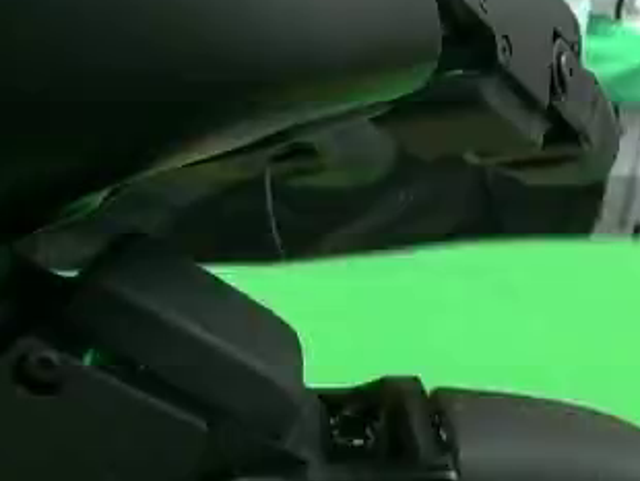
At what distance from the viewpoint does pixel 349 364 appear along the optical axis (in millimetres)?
385

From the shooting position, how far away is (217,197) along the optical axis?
31.97 inches

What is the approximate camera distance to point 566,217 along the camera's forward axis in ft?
2.900

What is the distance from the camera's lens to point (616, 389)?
36.6 centimetres

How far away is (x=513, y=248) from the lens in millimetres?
521

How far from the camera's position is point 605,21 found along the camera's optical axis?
34.76 inches

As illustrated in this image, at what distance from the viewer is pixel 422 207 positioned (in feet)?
2.780

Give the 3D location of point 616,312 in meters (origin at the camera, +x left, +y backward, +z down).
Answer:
(-0.167, -0.440, 0.040)

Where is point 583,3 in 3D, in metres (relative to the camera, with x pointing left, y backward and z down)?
(-0.277, -0.847, -0.253)

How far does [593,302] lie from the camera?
454mm

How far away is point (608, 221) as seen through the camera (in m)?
0.903

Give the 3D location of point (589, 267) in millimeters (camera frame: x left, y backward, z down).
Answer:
(-170, -498, 16)
